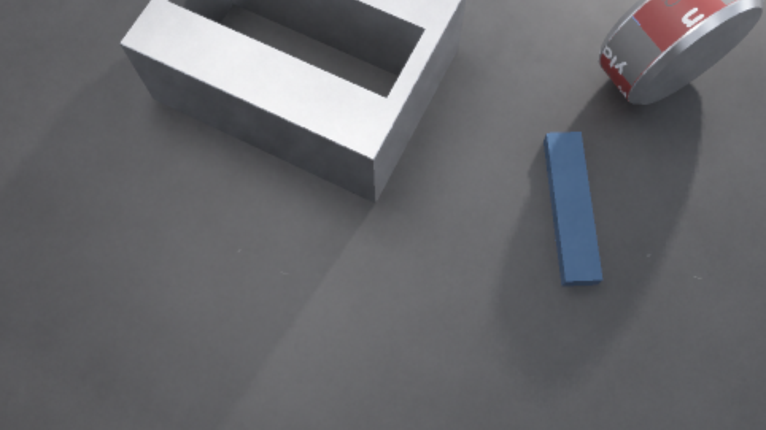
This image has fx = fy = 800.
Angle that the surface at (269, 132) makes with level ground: 90°
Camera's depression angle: 71°
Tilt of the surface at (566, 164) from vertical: 90°
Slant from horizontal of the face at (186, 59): 0°
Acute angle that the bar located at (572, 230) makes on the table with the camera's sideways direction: 88°
